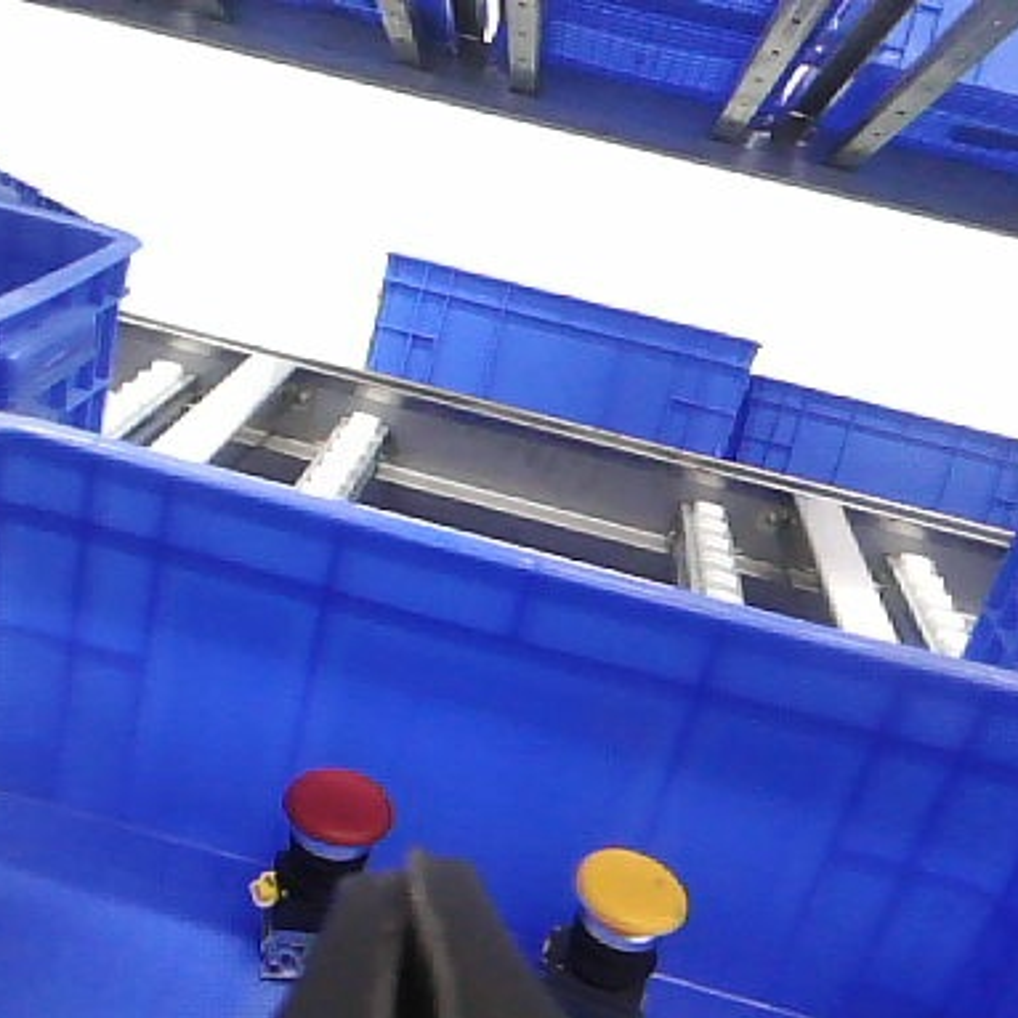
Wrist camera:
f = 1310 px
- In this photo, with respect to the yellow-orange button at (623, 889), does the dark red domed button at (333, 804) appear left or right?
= left
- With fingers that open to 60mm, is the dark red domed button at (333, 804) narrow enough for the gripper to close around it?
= Yes.
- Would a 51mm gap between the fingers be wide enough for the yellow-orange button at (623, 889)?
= Yes.
